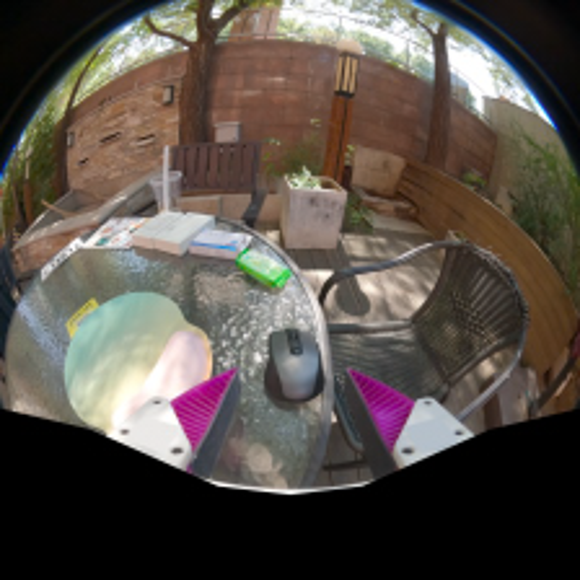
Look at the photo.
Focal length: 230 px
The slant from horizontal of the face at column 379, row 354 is 0°.
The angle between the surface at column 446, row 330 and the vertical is 12°.
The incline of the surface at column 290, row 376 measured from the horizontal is 19°.
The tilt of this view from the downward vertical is 48°.
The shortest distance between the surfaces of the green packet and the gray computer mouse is 9.5 centimeters.
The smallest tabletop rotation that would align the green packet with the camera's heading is 60°.
